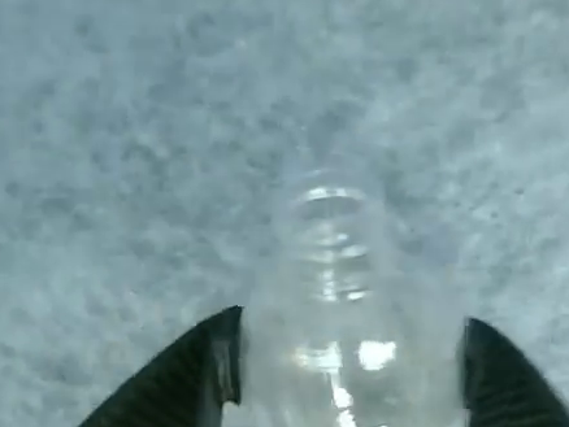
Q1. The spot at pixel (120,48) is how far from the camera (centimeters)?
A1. 10.8 centimeters.

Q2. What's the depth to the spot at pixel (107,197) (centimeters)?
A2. Estimated at 12.4 centimeters.

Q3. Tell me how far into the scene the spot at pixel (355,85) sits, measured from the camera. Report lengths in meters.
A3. Roughly 0.106 meters.

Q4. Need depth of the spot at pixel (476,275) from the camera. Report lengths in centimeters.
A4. Looks like 12.2 centimeters.

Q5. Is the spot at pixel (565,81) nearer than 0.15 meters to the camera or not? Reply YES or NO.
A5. YES.

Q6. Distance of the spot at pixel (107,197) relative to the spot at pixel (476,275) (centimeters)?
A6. ~7.9 centimeters

